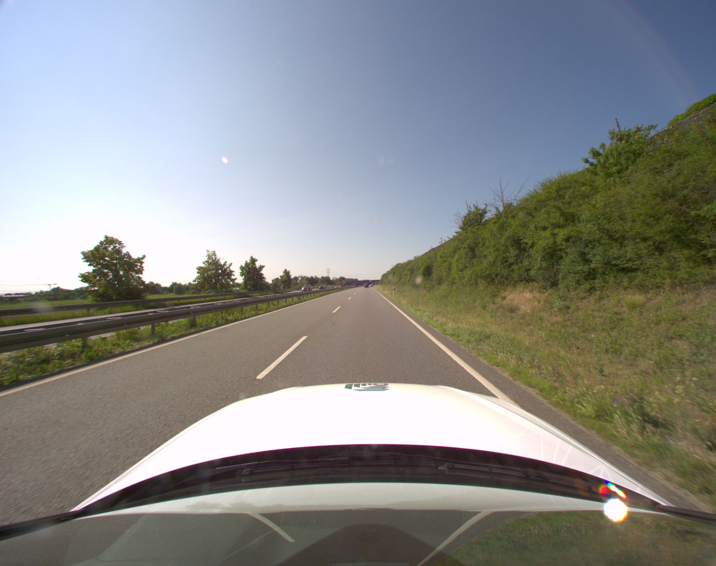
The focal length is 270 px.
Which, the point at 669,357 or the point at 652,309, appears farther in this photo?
the point at 652,309

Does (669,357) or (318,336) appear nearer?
(669,357)

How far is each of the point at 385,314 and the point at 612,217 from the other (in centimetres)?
876

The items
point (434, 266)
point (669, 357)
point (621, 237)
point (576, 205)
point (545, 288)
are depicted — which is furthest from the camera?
point (434, 266)

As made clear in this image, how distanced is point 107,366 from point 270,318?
7.19 meters

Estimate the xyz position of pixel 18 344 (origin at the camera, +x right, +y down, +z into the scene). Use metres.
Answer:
(-6.31, 1.14, 4.91)

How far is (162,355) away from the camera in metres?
6.01

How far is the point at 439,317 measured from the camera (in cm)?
926

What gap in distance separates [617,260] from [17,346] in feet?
44.4

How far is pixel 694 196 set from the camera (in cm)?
588

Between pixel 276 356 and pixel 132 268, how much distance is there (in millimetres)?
24836

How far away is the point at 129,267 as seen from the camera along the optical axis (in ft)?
74.5

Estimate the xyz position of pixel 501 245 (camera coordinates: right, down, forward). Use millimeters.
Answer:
(6915, -1780, 13386)

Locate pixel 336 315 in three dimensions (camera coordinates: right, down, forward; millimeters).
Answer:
(-1294, 1615, 13021)

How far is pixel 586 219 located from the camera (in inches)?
319

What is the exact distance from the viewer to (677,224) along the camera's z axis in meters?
6.60

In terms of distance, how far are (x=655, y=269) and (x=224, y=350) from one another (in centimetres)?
1054

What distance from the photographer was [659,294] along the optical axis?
6215mm

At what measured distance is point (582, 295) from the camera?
27.1 ft

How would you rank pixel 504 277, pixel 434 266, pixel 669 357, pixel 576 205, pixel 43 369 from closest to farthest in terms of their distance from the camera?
pixel 669 357 → pixel 43 369 → pixel 576 205 → pixel 504 277 → pixel 434 266

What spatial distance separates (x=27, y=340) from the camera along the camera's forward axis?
16.5 ft

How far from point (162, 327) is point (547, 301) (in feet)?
44.6
